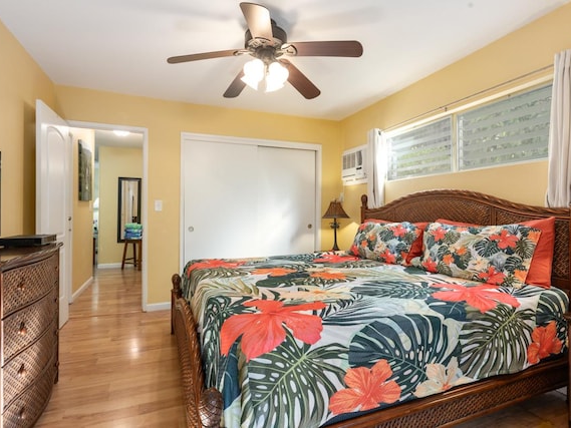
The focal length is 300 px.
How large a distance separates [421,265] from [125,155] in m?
5.87

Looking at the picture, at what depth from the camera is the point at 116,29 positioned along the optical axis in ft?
7.00

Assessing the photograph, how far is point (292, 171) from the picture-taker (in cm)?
417

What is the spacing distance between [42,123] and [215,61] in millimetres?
1529

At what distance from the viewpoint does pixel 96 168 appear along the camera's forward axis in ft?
20.2

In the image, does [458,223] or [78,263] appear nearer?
[458,223]

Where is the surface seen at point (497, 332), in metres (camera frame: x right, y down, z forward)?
(1.00, 0.56, 1.47)

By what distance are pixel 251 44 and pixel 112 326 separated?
9.27 feet

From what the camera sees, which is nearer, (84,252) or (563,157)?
(563,157)

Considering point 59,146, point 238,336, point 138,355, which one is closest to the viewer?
point 238,336

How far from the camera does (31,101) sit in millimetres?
2519

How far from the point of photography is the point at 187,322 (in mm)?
1598

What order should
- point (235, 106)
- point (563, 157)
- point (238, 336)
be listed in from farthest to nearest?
1. point (235, 106)
2. point (563, 157)
3. point (238, 336)

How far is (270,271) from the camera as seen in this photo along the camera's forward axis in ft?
6.91

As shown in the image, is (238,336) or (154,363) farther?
(154,363)

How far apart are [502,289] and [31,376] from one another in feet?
8.36

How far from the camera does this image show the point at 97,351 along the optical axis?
7.80 ft

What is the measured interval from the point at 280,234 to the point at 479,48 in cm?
281

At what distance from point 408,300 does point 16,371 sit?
187 cm

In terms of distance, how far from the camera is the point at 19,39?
2237 mm

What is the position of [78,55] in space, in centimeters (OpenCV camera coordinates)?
(-176, -134, 249)

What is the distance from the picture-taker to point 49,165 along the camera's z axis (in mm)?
2589

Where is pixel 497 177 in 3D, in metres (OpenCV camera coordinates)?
(1.60, -0.27, 2.35)
